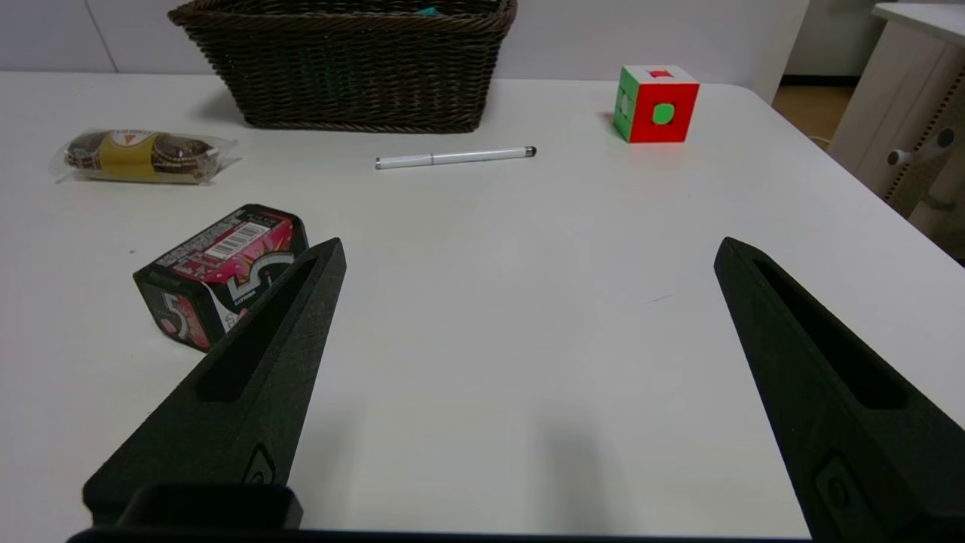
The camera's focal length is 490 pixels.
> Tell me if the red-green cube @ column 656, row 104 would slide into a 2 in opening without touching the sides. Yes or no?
No.
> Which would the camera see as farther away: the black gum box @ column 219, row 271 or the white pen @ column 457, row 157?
The white pen.
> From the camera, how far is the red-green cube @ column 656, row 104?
About 44.3 cm.
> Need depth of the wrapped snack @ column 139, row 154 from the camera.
About 36.9 cm.
